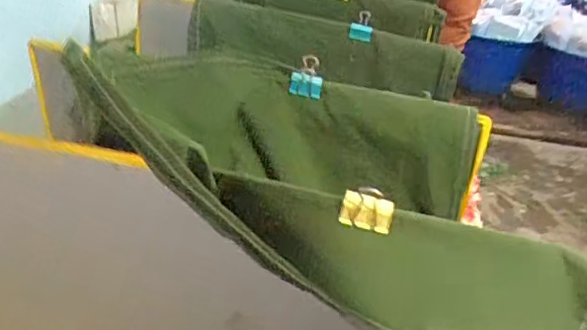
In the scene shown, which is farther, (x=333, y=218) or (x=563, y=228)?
(x=563, y=228)

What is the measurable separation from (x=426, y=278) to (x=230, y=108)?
0.939 ft

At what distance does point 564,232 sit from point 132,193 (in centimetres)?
234.7

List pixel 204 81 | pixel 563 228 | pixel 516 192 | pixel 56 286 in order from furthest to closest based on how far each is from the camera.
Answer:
pixel 516 192, pixel 563 228, pixel 204 81, pixel 56 286

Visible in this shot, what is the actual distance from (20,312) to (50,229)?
0.303 feet

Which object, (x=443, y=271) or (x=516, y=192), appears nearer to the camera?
(x=443, y=271)

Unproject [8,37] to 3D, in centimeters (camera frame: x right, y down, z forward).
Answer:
(-78.5, -35.3, 161.5)

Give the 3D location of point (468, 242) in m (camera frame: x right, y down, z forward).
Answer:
(0.114, 0.051, 0.382)

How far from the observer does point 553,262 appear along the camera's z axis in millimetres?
372

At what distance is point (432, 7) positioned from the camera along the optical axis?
3.609ft

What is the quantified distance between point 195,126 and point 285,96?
99mm

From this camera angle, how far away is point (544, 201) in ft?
8.92

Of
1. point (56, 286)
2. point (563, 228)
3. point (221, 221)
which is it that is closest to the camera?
point (221, 221)

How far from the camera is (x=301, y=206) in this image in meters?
0.40

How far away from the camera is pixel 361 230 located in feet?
1.30

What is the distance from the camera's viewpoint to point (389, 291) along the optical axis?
406 millimetres

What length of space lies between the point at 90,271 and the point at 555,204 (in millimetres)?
2602

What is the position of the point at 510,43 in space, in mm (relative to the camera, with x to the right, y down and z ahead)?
(1002, -559, 2707)

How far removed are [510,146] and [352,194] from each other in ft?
8.63

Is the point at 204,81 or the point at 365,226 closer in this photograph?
the point at 365,226

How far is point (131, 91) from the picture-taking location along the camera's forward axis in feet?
1.87

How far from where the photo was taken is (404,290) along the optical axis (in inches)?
15.90

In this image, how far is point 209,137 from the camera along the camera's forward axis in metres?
0.61
